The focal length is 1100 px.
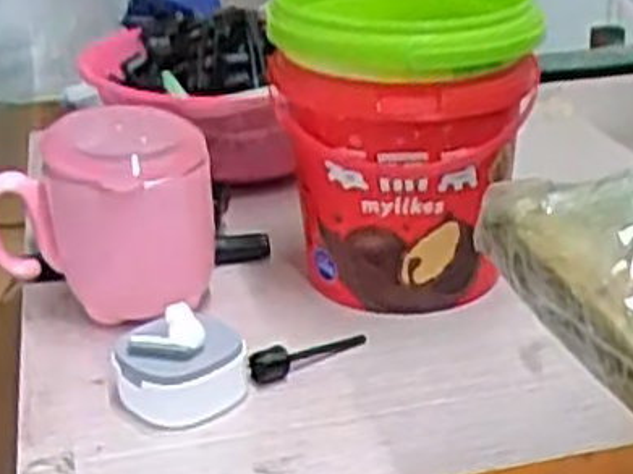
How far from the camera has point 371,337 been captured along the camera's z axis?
0.54m

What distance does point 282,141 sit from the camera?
0.69 m

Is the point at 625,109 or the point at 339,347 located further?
the point at 625,109

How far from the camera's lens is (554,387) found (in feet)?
1.63

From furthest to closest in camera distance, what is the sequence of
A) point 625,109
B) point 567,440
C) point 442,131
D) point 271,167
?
point 625,109
point 271,167
point 442,131
point 567,440

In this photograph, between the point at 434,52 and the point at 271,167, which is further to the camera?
the point at 271,167

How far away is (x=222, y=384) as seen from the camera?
0.49 metres

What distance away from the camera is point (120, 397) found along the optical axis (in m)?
0.49

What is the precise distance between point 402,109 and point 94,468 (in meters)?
0.21

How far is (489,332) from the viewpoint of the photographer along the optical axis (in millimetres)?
543

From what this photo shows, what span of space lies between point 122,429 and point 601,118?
0.52 m

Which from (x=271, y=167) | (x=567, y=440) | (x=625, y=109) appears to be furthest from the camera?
(x=625, y=109)

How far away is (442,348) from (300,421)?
9.0 centimetres

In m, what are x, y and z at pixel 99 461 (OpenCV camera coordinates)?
(-0.091, 0.095, 0.467)

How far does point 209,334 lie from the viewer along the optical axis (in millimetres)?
492

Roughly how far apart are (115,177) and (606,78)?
536 mm

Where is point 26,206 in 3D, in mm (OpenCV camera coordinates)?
(-139, -14, 548)

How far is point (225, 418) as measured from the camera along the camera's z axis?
0.49 meters

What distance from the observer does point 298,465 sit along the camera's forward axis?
45.7 cm

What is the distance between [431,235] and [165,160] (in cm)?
13.2

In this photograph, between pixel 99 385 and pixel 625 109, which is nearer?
pixel 99 385

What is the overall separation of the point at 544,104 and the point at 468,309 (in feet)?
1.02

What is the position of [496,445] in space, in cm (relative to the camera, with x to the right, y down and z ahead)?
(7.6, 8.9, 45.7)
